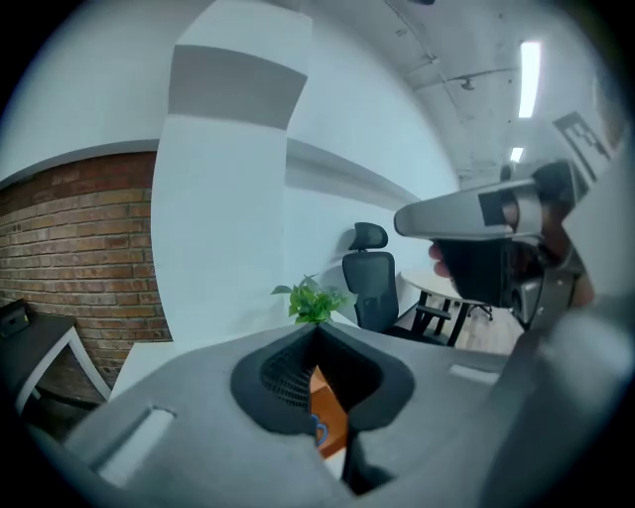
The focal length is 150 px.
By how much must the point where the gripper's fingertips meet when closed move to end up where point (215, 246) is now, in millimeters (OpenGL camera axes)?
(-314, 65, -290)

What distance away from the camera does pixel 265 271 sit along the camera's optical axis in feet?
1.632

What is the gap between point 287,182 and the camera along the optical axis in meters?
0.677

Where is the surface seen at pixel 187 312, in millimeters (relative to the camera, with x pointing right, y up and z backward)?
(-413, -197, -365)

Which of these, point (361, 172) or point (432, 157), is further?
point (432, 157)

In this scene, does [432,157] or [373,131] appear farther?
[432,157]

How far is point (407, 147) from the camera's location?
1016 mm

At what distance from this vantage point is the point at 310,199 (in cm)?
76.3

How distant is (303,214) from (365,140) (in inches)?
22.31

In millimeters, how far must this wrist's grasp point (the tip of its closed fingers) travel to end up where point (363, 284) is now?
799

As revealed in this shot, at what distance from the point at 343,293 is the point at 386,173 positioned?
0.843 metres

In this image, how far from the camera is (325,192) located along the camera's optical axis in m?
0.812

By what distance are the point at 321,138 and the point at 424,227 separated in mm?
672

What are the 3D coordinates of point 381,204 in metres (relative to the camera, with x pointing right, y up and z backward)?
(0.522, 0.369, -1.127)

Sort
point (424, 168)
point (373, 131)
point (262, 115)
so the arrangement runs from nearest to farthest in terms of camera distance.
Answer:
point (262, 115)
point (373, 131)
point (424, 168)

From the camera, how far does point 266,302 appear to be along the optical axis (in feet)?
1.665

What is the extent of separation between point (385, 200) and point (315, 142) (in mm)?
841

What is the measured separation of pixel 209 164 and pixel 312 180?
1.671 ft

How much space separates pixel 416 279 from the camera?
3.672 feet

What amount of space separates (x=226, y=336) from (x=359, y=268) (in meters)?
0.738

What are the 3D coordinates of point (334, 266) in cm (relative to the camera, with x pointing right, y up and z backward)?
(11.1, -10.1, -92.4)

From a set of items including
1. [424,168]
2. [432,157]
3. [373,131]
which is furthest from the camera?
[432,157]

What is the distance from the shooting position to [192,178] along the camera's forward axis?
33.0cm

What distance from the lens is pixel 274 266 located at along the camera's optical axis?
513mm

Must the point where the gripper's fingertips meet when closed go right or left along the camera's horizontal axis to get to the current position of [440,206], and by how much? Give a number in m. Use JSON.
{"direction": "right", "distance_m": 0.070}

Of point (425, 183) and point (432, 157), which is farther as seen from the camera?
point (432, 157)

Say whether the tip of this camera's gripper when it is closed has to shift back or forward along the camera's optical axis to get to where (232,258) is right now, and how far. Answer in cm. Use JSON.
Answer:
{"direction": "forward", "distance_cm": 32.3}
